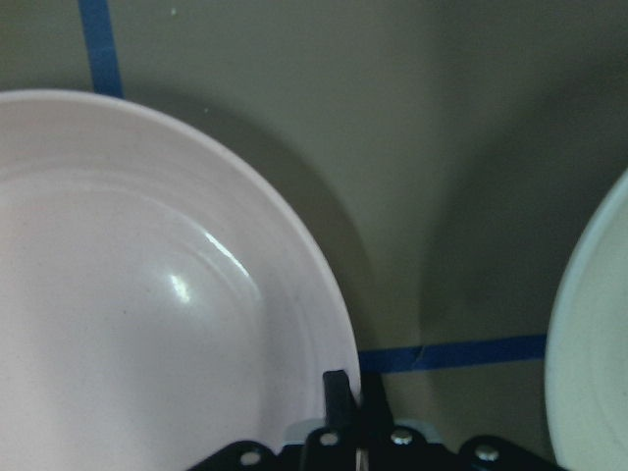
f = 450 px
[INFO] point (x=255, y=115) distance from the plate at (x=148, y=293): 8 centimeters.
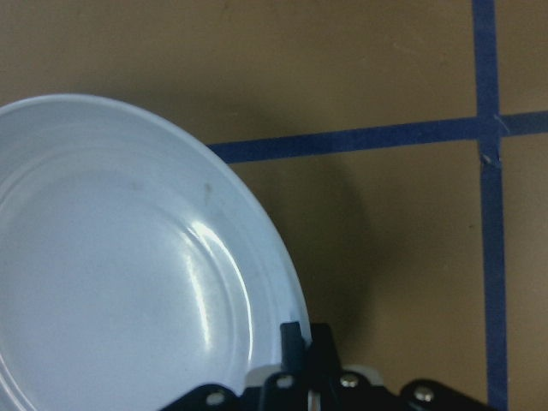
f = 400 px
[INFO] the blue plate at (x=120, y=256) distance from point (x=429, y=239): 15 centimeters.
